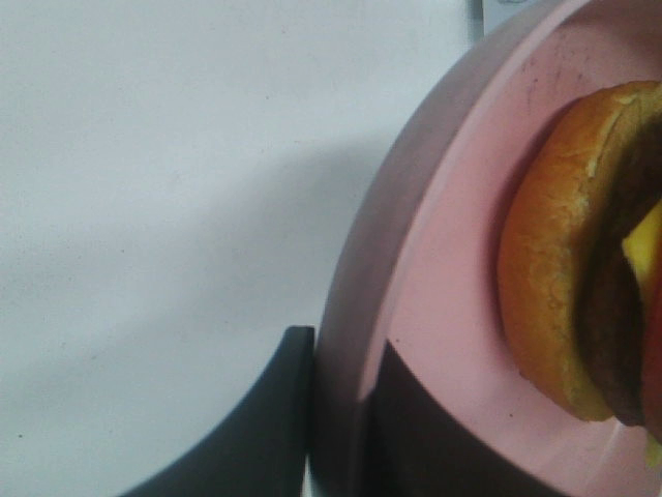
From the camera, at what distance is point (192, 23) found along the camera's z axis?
0.833ft

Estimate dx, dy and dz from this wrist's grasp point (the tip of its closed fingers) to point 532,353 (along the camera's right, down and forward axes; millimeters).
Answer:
(51, 1, 12)

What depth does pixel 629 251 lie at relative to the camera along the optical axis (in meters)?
0.112

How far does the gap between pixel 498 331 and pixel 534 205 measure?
0.124 feet

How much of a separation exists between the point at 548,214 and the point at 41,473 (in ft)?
0.822

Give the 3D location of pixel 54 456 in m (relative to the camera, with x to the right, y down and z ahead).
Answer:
(-0.130, 0.107, 0.245)

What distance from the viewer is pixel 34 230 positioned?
0.742 ft

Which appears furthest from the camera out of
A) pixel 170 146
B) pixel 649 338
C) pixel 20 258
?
pixel 170 146

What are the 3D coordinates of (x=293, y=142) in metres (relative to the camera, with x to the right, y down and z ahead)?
(-0.022, -0.049, 0.299)

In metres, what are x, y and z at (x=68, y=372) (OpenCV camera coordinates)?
(-0.122, 0.067, 0.243)

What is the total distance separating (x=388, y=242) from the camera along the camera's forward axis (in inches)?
3.32

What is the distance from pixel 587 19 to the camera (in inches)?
5.10

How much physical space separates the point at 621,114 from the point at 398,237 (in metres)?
0.079

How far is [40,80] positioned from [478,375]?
0.207 m

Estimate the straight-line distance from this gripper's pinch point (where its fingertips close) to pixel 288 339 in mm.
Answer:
19

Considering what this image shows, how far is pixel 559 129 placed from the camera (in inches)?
5.33

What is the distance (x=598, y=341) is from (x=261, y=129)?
209 mm

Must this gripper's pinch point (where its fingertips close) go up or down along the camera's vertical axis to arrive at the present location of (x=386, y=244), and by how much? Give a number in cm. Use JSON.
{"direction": "up", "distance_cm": 2.8}

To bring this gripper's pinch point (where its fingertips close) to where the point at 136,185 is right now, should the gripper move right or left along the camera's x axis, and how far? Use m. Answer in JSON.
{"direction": "left", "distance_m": 0.094}

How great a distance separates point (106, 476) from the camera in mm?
261

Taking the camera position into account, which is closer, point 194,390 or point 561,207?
point 561,207

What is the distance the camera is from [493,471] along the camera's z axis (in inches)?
2.52

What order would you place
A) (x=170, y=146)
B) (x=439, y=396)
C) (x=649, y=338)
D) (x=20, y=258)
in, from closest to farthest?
(x=649, y=338), (x=439, y=396), (x=20, y=258), (x=170, y=146)

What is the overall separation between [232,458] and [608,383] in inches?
3.76

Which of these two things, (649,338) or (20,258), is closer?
(649,338)

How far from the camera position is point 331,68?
308 millimetres

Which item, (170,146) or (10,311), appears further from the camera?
(170,146)
